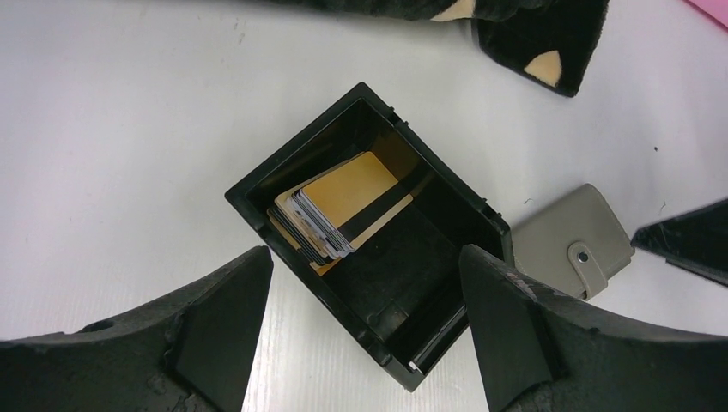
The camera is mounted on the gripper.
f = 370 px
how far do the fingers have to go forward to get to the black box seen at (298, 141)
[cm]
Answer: approx. 10.4 centimetres
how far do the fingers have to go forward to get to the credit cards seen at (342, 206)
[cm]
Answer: approx. 8.2 centimetres
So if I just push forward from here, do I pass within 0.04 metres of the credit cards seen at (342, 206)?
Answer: nope
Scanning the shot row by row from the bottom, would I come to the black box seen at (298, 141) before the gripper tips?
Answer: nope
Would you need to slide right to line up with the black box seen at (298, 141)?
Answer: nope
